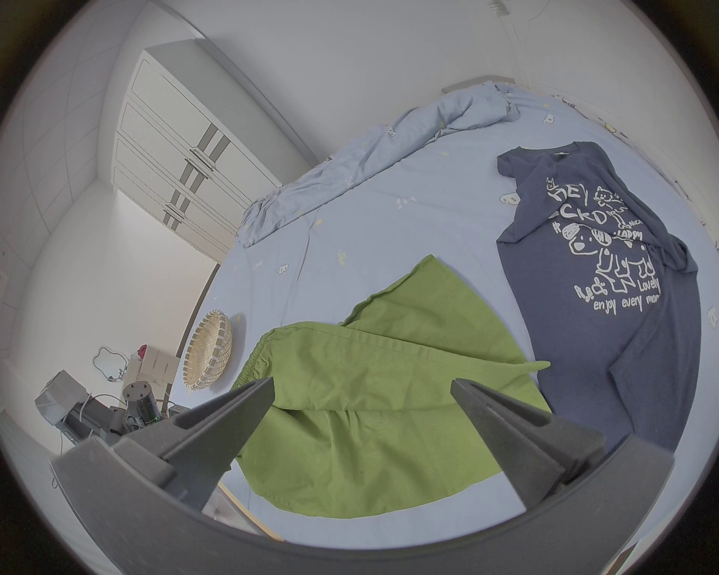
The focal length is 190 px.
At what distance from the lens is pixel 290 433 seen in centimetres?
24.0

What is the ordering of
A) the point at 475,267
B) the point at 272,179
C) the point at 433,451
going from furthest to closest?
the point at 272,179, the point at 475,267, the point at 433,451

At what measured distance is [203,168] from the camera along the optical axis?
1033mm

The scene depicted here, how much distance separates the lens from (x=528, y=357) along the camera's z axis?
166mm

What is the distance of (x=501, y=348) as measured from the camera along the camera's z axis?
0.589 feet

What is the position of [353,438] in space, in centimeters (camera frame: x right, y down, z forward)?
(-0.8, 20.2, 21.7)

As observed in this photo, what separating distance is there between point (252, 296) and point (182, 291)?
3576 mm

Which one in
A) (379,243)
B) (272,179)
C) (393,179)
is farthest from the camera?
(272,179)

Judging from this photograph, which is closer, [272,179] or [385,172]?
[385,172]

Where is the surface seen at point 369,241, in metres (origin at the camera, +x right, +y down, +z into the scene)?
(0.022, -0.098, 0.412)

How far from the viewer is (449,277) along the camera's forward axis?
0.864ft

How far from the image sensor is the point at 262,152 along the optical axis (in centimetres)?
105.6

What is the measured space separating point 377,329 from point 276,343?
0.777 feet

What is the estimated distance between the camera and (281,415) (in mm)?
254

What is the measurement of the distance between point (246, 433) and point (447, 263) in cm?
30.7

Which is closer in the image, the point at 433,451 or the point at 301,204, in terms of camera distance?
the point at 433,451

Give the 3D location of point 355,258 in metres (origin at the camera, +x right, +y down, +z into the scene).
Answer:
(-0.009, -0.060, 0.409)

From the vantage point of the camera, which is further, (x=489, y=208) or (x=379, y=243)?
(x=379, y=243)

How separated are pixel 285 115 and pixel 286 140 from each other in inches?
8.13

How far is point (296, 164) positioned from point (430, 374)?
1.679m

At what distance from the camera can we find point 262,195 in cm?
127.3

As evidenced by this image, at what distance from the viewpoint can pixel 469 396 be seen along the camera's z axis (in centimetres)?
7.2

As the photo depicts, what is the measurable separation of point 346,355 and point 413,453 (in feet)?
0.494
